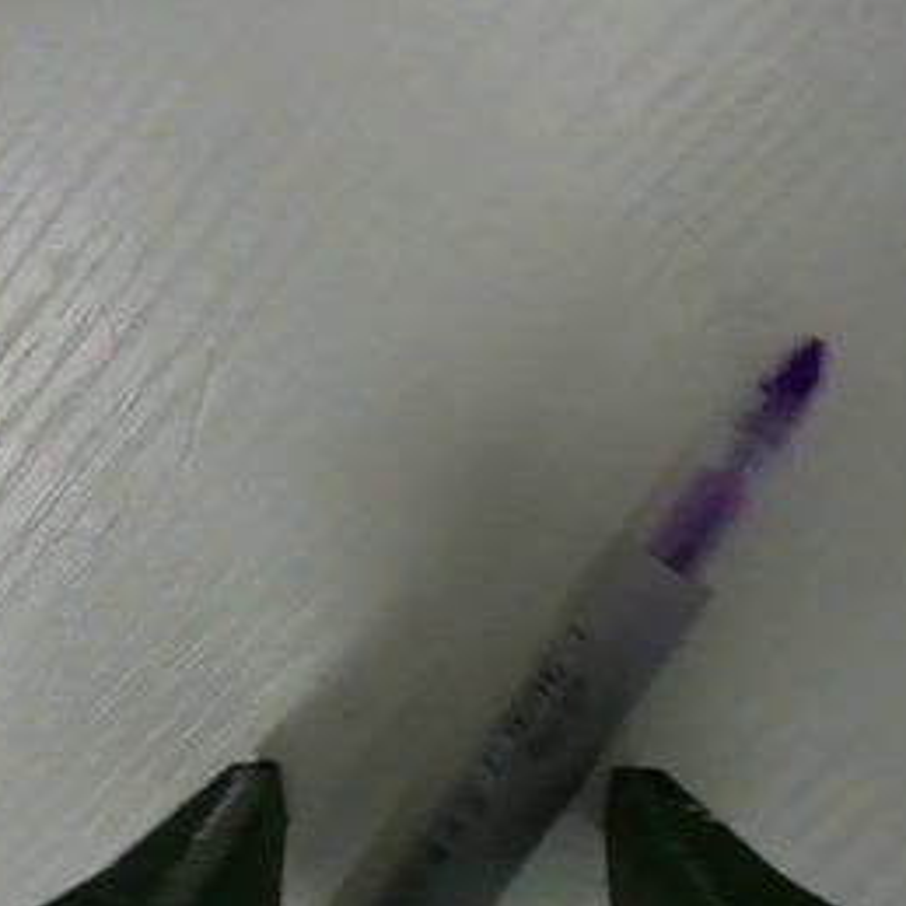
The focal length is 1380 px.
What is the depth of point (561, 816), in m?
0.15
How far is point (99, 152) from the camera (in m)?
0.14
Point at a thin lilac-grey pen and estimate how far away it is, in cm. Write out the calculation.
Pixel: (631, 613)
Opposite edges: (497, 721), (583, 780)
Apparent size = sqrt((583 - 497)^2 + (780 - 721)^2) = 104 px
Real size: about 1.2 cm
Depth = focal length * real size / apparent size = 1380 * 1.2 / 104 = 15.9 cm
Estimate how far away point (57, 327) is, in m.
0.14
